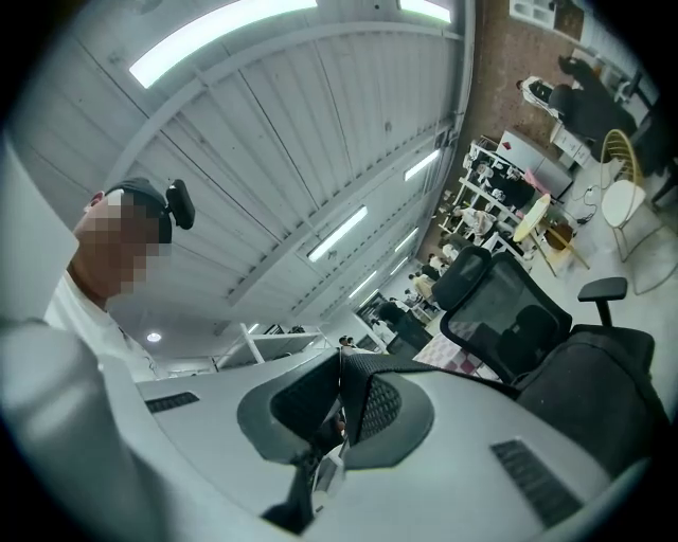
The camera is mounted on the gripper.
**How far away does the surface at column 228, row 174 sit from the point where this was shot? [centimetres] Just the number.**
118

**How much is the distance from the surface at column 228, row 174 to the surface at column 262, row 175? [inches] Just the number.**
14

